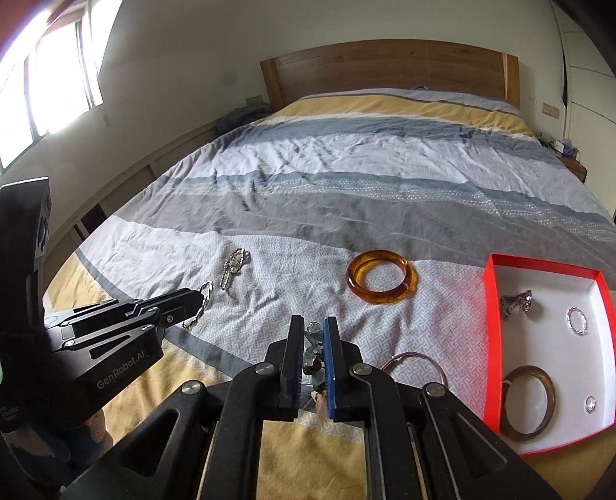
1. For this image, determine the depth of the surface at (387,358). Use mm. Return JSON.
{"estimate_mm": 200}
2. For this image, determine the depth of the surface at (282,407). Use mm. Return JSON.
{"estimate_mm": 64}
3. For this image, determine the depth of the surface at (403,283). Use mm. Return JSON.
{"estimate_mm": 244}
4. For this image, determine the depth of the surface at (271,464). Use mm. Return JSON.
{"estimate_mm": 141}
5. For this image, determine the depth of the surface at (393,277). Use mm. Return JSON.
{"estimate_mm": 270}
